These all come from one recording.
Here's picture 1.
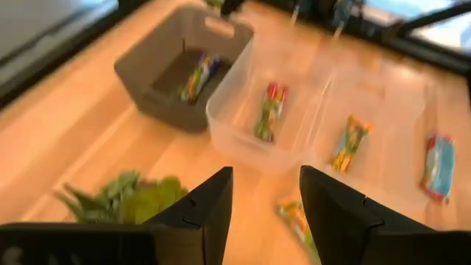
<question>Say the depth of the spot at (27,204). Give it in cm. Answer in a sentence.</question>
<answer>The picture puts the spot at (27,204) at a depth of 28.9 centimeters.</answer>
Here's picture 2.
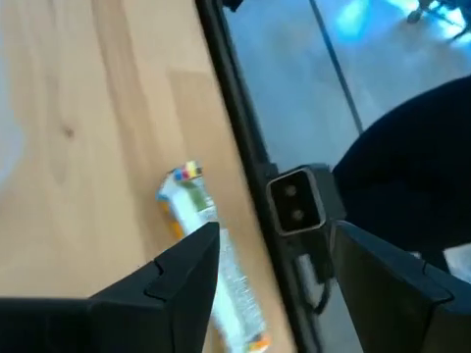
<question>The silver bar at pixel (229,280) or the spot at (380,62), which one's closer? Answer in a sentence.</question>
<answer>Of the spot at (380,62) and the silver bar at pixel (229,280), the lower depth value goes to the silver bar at pixel (229,280).</answer>
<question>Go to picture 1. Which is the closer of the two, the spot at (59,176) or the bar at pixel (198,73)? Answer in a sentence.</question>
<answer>Looking at the spot at (59,176) and the bar at pixel (198,73), what sits nearer the lens is the spot at (59,176).</answer>
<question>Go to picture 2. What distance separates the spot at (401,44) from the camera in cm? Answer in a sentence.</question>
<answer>The distance from the camera to the spot at (401,44) is 280.7 centimeters.</answer>
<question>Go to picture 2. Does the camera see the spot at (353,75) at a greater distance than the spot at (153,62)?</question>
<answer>yes</answer>
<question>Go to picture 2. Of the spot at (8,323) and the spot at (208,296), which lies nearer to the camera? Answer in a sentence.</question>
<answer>Of the two, the spot at (8,323) and the spot at (208,296), the one nearest the camera is the spot at (8,323).</answer>
